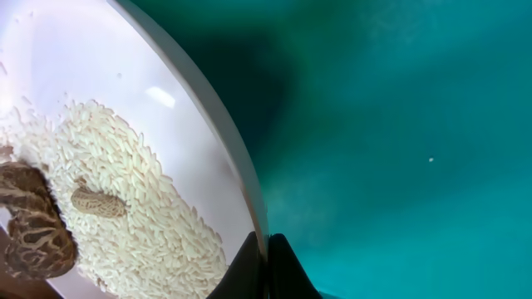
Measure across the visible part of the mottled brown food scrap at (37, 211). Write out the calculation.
Actual size ≈ 5.8 cm
Edges: (34, 168), (43, 279)
Apparent size = √((43 − 34)² + (279 − 168)²) = 111 px
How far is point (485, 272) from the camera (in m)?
0.166
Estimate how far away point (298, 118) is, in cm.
15.4
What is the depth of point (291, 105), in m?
0.152
